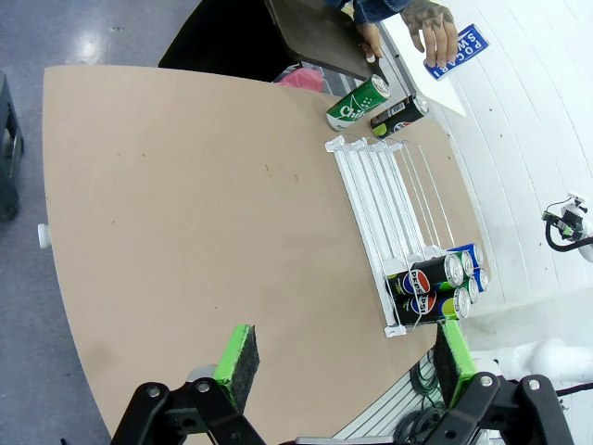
Is the spot at (x=328, y=425) or is the spot at (x=530, y=97) the farther one from the camera? Answer in a sentence. Of the spot at (x=328, y=425) and the spot at (x=530, y=97), the one sitting further away is the spot at (x=530, y=97).
Tell me whether the spot at (x=61, y=343) is closer to the camera than the spot at (x=94, y=375). Yes or no? no
How far from the camera would you say the spot at (x=77, y=214) is (mm)? Answer in a sentence. The distance between the lens and the spot at (x=77, y=214) is 312 millimeters.
depth from camera for the spot at (x=179, y=302)
Give it in mm. Answer in a sentence. The camera sees the spot at (x=179, y=302) at a depth of 365 millimeters.
Estimate how far from the lens the spot at (x=165, y=125) is. Give it in mm. Answer in a sentence. Along the camera's viewing axis, the spot at (x=165, y=125) is 411 millimeters out.
